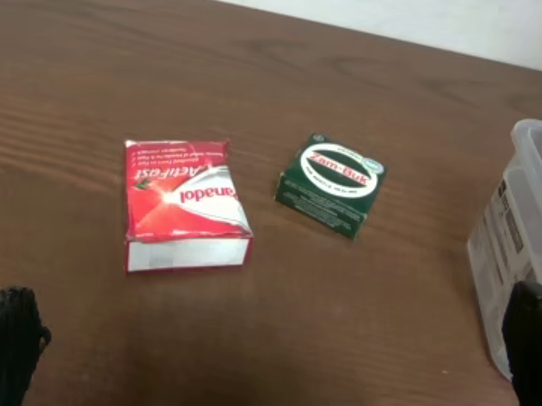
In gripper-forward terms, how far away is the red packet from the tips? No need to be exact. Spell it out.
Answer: one hundred forty-six millimetres
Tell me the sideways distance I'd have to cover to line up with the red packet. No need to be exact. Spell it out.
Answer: left: thirty-nine millimetres
